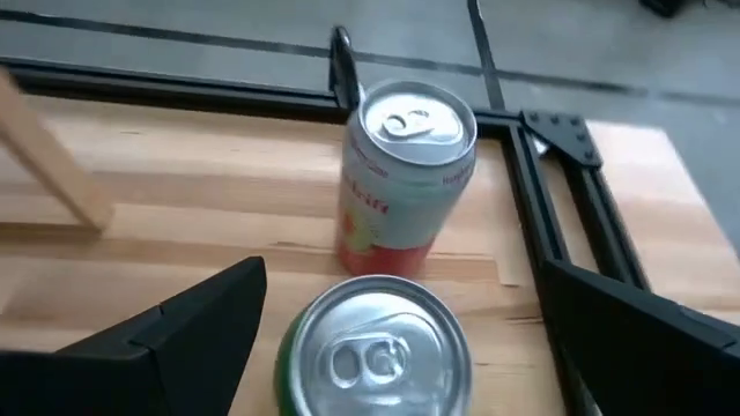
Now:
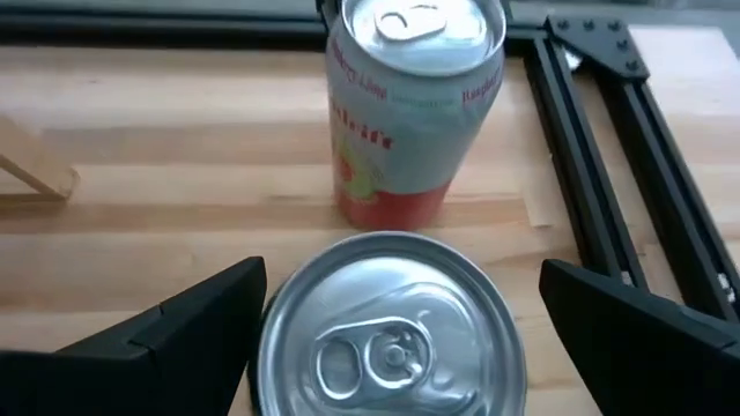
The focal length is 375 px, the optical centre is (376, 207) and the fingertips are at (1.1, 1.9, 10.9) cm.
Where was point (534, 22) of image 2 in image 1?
[511, 113]
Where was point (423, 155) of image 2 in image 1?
[411, 220]
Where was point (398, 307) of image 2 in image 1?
[388, 328]
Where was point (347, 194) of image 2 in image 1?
[346, 246]
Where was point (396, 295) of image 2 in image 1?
[387, 320]
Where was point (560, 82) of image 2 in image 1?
[529, 164]
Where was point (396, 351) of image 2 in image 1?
[385, 358]
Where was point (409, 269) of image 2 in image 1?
[397, 303]
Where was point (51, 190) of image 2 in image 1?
[90, 221]
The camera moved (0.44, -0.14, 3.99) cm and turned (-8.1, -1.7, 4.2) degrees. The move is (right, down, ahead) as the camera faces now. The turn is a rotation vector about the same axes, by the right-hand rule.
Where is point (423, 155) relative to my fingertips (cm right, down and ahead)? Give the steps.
Match in image 1: (411, 220)
Lens distortion: small
Without the rotation = (411, 220) rotated by (8.1, 1.7, -4.2) degrees = (421, 164)
Disparity in y = 164 - 155 = 9 px, too small to triangulate
Depth by eye ≈ 14.2 cm
Right of the camera = (x - centre x) * depth / focal length = (423 - 376) * 14.2 / 375 = 1.8 cm
Down from the camera = (y - centre y) * depth / focal length = (155 - 207) * 14.2 / 375 = -2.0 cm
From the fingertips = (right, down, depth) - fingertips = (1.8, -2.0, 14.2) - (1.1, 1.9, 10.9) = (0.7, -3.9, 3.3) cm
Between the fingers? no
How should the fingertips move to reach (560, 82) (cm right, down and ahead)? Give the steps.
Match in image 1: (529, 164)
Lens distortion: small
Without the rotation = (529, 164) rotated by (8.1, 1.7, -4.2) degrees = (541, 96)
Disparity in x = 541 - 560 = -19 px
Pixels from centre = 541 - 376 = 165 px
Depth = (focal length * move right - pixels from centre * move ahead) / disparity = (375 * 0.44 - 165 * 3.99) / (-19) = (165 - 658.35) / (-19) = -493.35 / (-19) = 26.0 cm
Right of the camera = (x - centre x) * depth / focal length = (560 - 376) * 26.0 / 375 = 12.8 cm
Down from the camera = (y - centre y) * depth / focal length = (82 - 207) * 26.0 / 375 = -8.7 cm
From the fingertips = (right, down, depth) - fingertips = (12.8, -8.7, 26.0) - (1.1, 1.9, 10.9) = (11.7, -10.6, 15.1) cm
Between the fingers? no
